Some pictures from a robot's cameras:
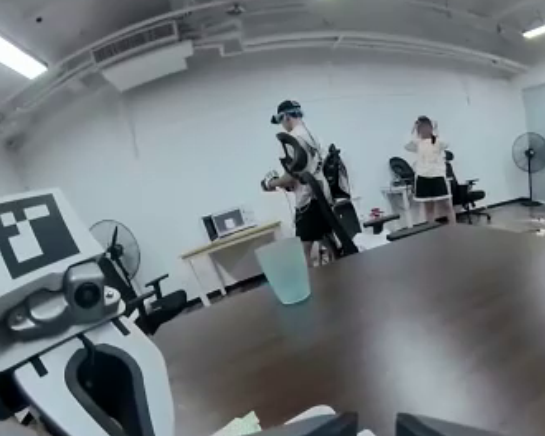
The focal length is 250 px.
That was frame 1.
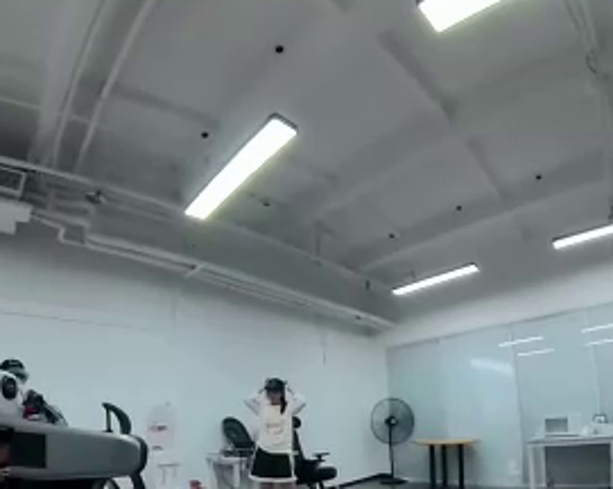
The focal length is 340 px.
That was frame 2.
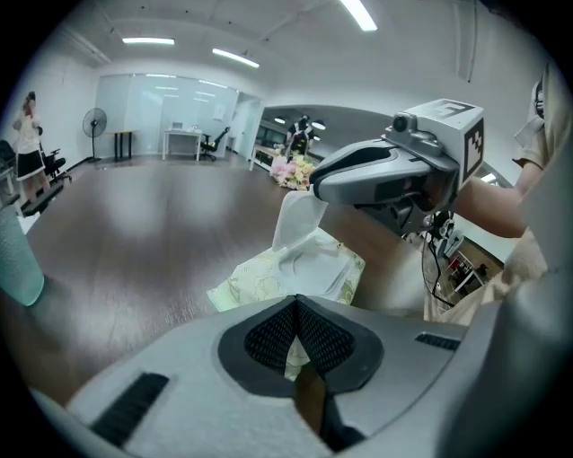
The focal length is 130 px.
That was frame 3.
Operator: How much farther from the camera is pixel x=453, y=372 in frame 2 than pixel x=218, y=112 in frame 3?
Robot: 1.62 meters.
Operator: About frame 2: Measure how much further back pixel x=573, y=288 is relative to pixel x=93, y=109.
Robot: ~1.31 meters.
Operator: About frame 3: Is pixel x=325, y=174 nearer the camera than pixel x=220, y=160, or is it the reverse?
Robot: Pixel x=325, y=174.
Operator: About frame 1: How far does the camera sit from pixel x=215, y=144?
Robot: ~3.52 meters.
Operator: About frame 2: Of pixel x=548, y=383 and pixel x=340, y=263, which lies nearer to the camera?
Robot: Pixel x=548, y=383.
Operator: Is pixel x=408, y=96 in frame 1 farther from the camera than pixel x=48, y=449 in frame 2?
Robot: Yes.
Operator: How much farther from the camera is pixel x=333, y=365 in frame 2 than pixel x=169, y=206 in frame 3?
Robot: 4.96 meters.
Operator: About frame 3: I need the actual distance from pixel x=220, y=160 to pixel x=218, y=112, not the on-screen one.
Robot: ~1.55 meters.
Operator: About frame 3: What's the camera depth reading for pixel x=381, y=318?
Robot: ~0.06 meters.
